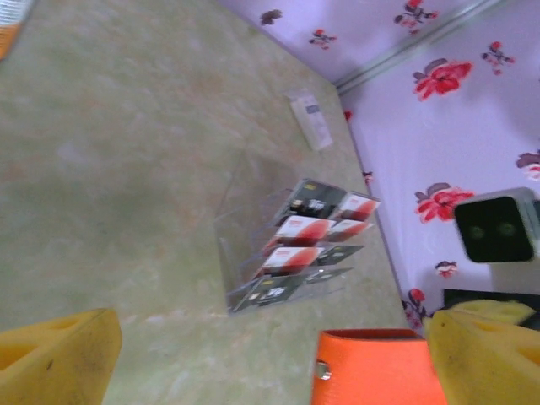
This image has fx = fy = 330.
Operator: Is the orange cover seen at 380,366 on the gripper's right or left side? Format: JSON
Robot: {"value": "right"}
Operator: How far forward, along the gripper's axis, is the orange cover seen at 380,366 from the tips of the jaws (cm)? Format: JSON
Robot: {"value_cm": 1.7}
